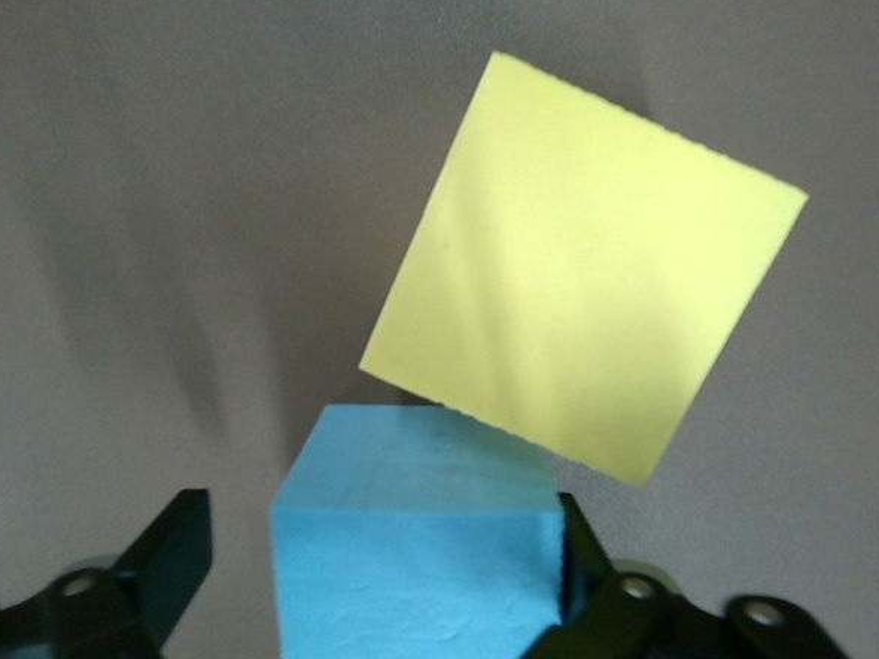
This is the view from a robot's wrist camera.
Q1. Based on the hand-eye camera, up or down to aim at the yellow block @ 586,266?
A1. up

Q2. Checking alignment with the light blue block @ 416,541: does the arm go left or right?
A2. right

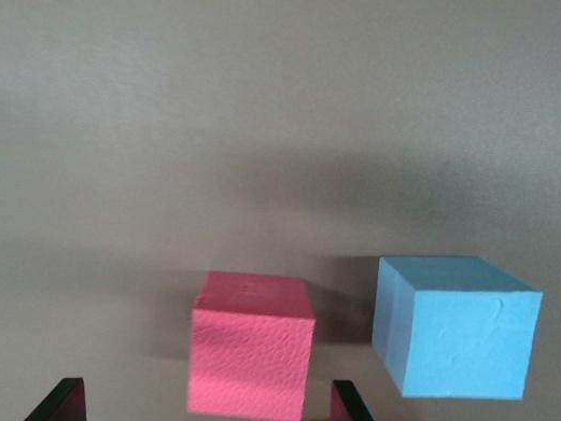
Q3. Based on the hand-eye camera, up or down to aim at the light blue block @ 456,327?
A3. up

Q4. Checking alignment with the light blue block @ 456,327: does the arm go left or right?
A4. right

